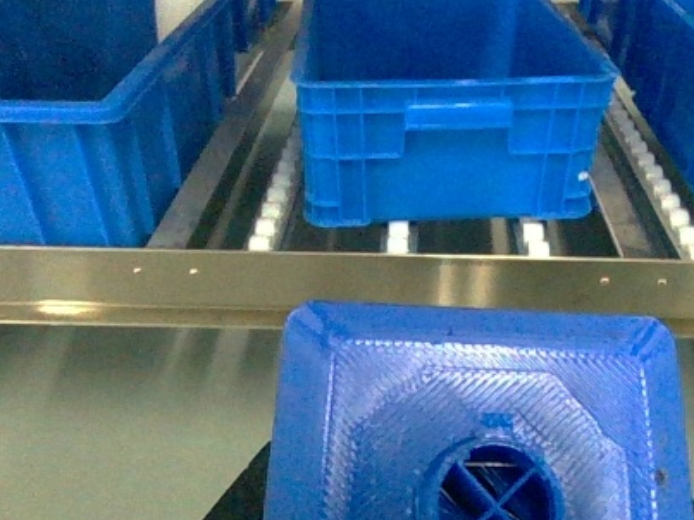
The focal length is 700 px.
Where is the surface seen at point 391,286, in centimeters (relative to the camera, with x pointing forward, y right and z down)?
(69.2, 4.5, 2.7)

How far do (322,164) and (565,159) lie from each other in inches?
9.83

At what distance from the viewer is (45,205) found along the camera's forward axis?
69.5cm

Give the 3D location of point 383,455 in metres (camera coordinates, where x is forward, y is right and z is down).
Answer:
(0.065, 0.003, 0.019)

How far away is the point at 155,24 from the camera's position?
105.5cm

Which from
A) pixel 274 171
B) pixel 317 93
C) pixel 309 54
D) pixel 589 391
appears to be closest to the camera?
pixel 589 391

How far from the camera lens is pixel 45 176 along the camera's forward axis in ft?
2.211

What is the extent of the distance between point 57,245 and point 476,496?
0.729 meters

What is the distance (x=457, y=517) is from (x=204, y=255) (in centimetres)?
65.0

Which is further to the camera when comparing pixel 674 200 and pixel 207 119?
pixel 207 119

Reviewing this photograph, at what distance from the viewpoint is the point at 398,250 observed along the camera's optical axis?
724mm

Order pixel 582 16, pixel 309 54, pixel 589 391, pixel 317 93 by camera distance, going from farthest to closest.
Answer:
pixel 582 16, pixel 309 54, pixel 317 93, pixel 589 391

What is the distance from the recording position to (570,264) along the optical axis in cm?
65.8

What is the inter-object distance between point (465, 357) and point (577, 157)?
0.689m

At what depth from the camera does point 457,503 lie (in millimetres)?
63

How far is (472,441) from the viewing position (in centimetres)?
6.4

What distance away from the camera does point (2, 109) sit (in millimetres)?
620

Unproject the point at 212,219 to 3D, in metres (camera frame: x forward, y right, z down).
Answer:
(0.786, -0.148, -0.044)

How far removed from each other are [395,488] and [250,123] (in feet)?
3.160

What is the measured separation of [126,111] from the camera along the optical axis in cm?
65.4

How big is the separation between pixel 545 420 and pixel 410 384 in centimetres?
1.3

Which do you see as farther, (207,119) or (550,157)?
(207,119)

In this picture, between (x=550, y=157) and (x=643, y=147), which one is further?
(x=643, y=147)
